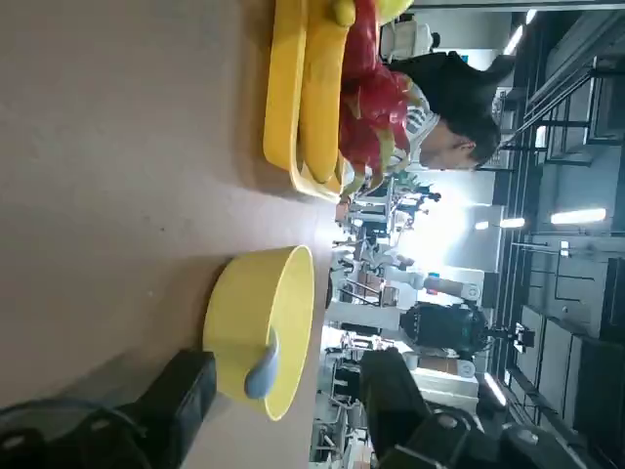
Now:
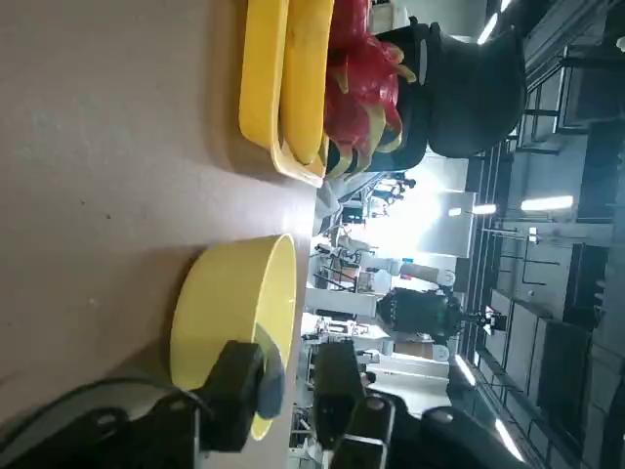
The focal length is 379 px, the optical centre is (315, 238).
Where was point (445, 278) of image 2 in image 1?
[470, 293]
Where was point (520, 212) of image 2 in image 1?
[550, 226]
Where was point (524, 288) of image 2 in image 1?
[557, 304]
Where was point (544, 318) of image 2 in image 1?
[579, 335]
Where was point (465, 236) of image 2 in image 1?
[493, 251]
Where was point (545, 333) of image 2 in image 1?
[580, 351]
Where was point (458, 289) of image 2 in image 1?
[486, 305]
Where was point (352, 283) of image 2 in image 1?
[376, 298]
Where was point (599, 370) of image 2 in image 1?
out of view
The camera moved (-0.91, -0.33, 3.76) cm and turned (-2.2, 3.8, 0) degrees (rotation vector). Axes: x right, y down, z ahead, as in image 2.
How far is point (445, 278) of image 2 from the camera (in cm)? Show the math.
In image 1: (470, 293)
Lens distortion: small
Without the rotation = (470, 293) rotated by (2.2, -3.8, 0) degrees = (441, 277)
Disparity in x = 441 − 445 = -4 px, too small to triangulate
Depth by eye ≈ 210.7 cm
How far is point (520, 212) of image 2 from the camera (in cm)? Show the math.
In image 1: (550, 226)
Lens distortion: small
Without the rotation = (550, 226) rotated by (2.2, -3.8, 0) degrees = (517, 212)
Disparity in x = 517 − 520 = -3 px, too small to triangulate
Depth by eye ≈ 616.0 cm
